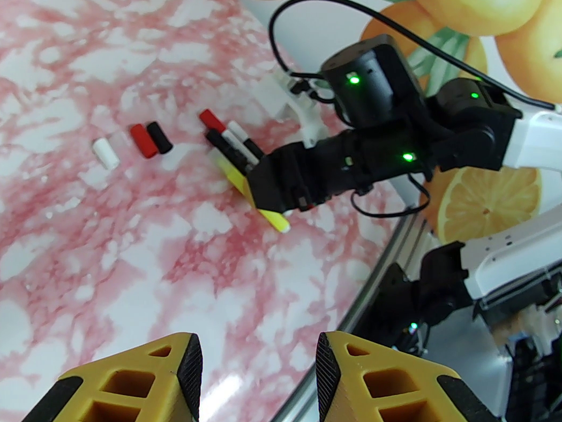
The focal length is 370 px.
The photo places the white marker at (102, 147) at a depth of 338 millimeters.
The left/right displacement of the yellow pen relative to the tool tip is 10 millimeters to the left.
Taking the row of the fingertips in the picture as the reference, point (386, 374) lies below it.
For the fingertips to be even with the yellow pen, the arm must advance 328 millimeters.
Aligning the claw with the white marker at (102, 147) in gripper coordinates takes 139 millimeters to the left and 52 millimeters down.
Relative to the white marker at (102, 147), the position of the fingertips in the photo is lower.
